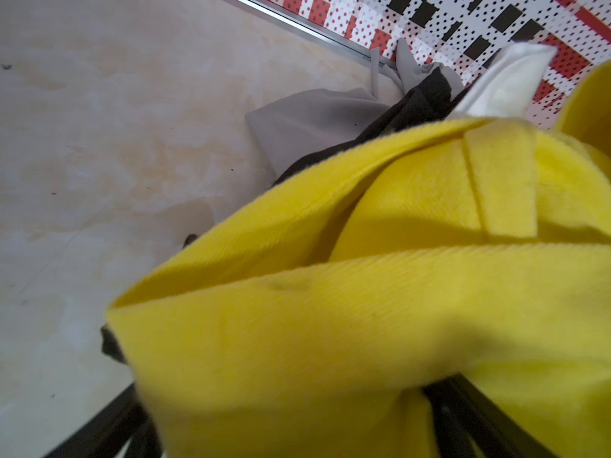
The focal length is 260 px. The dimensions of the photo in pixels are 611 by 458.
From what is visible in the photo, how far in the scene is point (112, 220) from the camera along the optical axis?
153 mm

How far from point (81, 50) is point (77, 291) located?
15.6cm

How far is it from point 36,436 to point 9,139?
14.9 cm

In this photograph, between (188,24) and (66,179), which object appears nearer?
(66,179)

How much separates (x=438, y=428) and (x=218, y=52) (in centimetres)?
26.1

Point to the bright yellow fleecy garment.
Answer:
[367,317]

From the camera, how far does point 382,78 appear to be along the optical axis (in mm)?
274

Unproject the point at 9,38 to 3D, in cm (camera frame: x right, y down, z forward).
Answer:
(-19.1, -11.5, 16.1)

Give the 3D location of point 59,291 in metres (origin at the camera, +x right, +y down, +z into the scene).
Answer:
(-0.132, 0.031, 0.137)

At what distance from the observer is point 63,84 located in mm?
165

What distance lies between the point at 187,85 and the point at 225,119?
37 millimetres

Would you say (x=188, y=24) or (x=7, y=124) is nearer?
(x=7, y=124)

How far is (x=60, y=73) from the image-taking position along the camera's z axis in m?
0.17

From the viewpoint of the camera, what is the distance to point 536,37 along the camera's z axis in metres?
0.28

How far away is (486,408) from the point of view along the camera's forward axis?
0.07m

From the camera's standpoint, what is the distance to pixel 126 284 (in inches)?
5.80

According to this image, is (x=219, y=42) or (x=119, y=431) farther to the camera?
(x=219, y=42)

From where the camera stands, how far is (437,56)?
318mm
